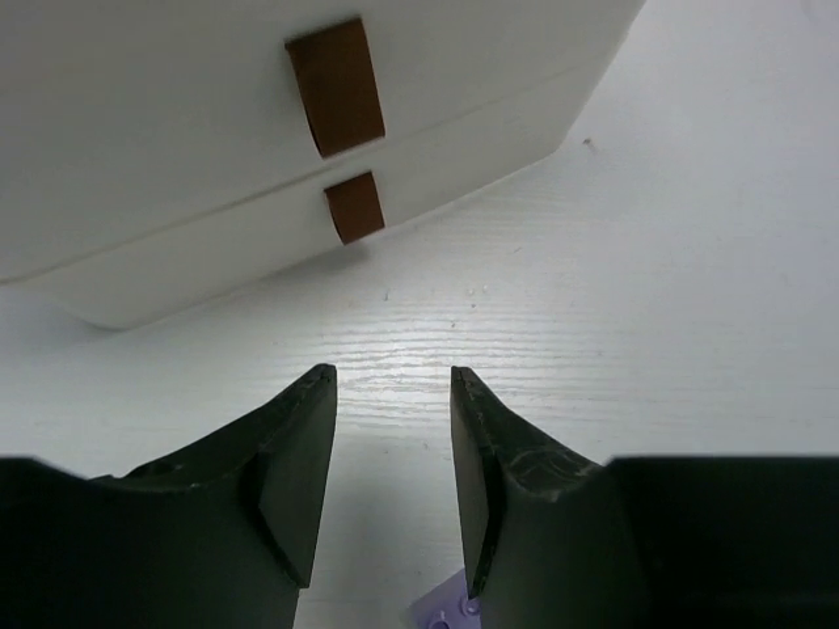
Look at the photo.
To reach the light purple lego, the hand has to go right.
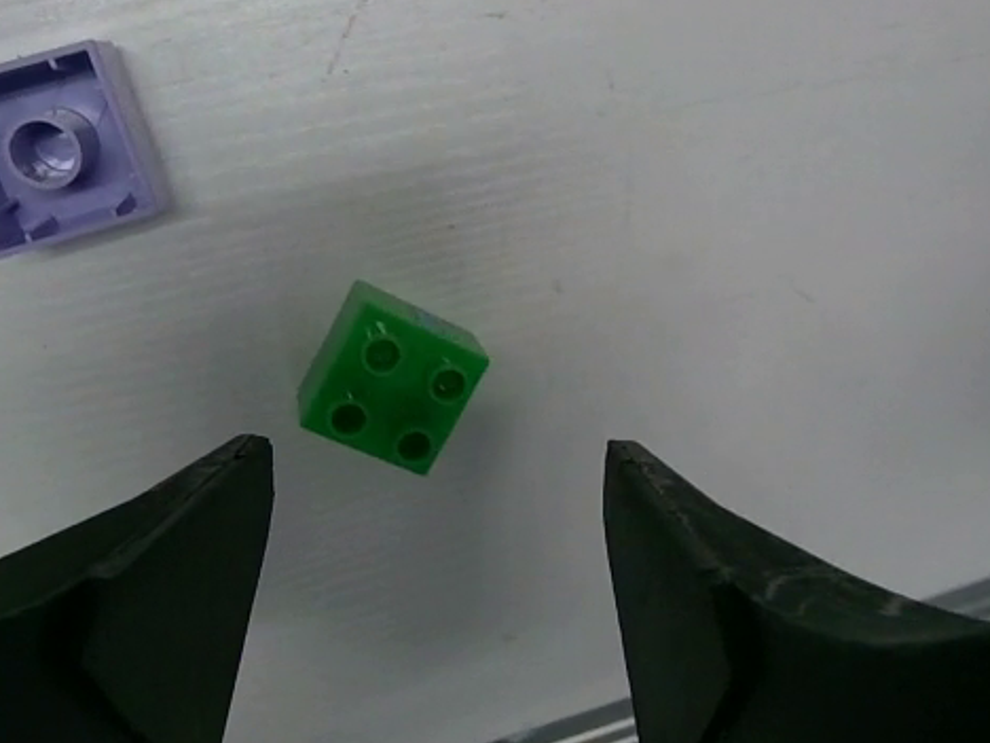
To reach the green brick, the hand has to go left.
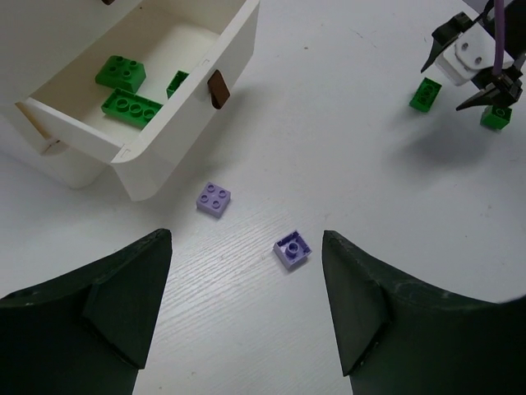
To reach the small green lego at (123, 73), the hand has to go left.
